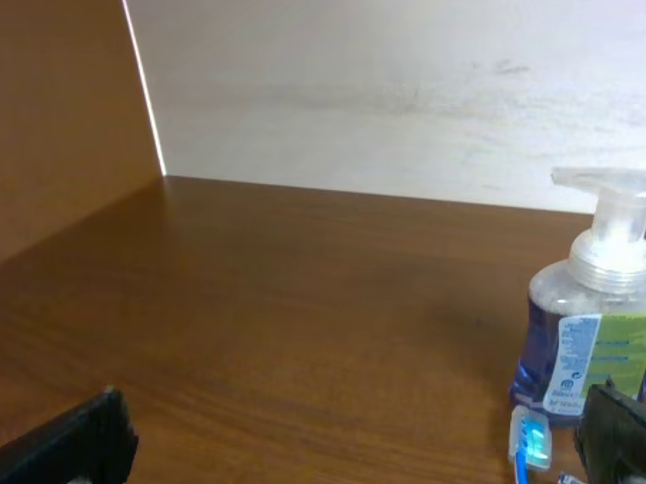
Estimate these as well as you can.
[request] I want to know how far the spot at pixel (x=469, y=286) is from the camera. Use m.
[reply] 0.441 m
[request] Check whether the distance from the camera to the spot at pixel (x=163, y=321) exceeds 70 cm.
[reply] No
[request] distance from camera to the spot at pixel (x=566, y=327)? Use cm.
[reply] 24.8 cm
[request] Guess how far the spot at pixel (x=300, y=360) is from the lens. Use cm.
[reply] 37.0 cm
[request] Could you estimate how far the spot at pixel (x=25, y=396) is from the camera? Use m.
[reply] 0.361 m
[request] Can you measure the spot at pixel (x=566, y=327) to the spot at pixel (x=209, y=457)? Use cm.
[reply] 23.1 cm
